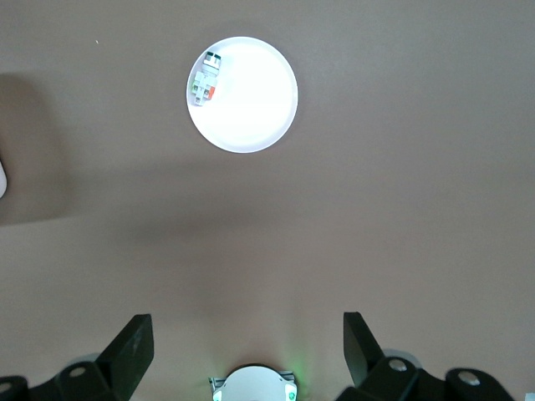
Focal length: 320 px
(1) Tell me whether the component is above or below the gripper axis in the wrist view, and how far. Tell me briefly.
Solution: 8.2 inches up in the tool frame.
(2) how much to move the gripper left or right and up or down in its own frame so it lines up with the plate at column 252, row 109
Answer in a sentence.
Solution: It's 0.6 inches left and 6.7 inches up in the gripper's frame.
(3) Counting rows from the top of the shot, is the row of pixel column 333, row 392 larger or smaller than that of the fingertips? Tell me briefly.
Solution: The row number is larger for pixel column 333, row 392.
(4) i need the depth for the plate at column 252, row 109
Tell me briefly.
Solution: Looks like 21.8 inches.
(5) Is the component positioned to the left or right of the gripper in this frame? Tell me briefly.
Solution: Hmm, left.
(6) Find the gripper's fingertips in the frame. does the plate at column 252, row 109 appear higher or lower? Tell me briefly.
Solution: The plate at column 252, row 109 is higher in the frame.
